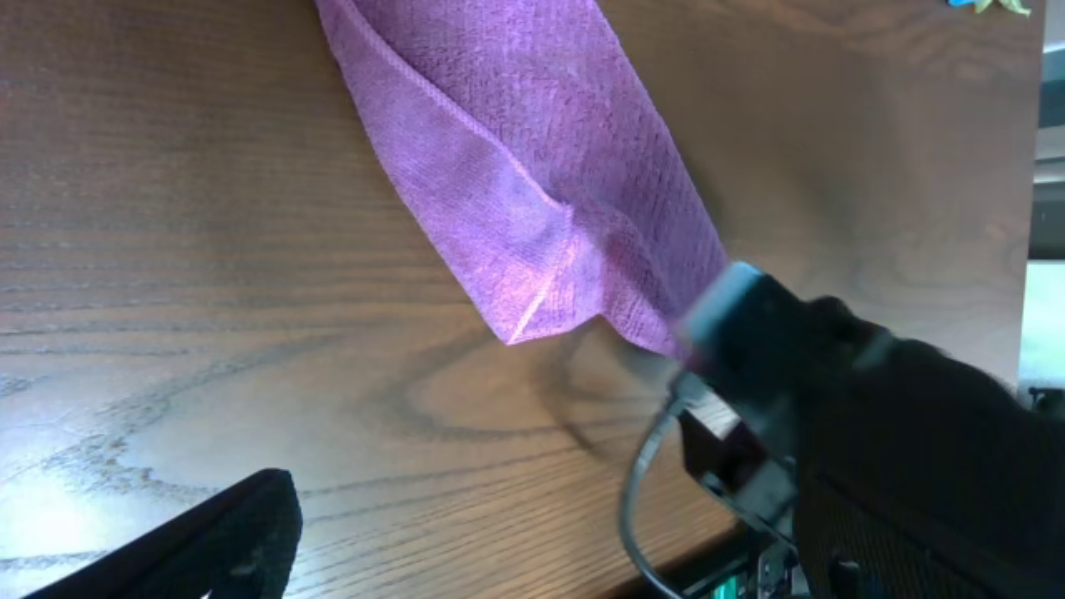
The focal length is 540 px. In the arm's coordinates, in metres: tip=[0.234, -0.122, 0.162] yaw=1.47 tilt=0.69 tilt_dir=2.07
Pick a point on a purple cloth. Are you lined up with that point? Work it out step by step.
Purple cloth: at (520, 133)
Where the gripper would land if lowered vertically: (311, 347)
Error right in the picture ~ 0.098 m
Error up in the picture ~ 0.101 m
Picture right, in the arm's axes = (cos(yaw), sin(yaw)) = (cos(1.47), sin(1.47)) = (0.101, 0.995)
Picture up, in the arm's axes = (-sin(yaw), cos(yaw)) = (-0.995, 0.101)
Move = error right * picture right + error up * picture up = 0.098 * (0.101, 0.995) + 0.101 * (-0.995, 0.101) = (-0.091, 0.108) m
New position = tip + move = (0.234, -0.122) + (-0.091, 0.108) = (0.143, -0.014) m
Length of the move = sqrt((-0.091)**2 + 0.108**2) = 0.141 m
Lined up (within 0.02 m)? 0.141 >= 0.02, so no
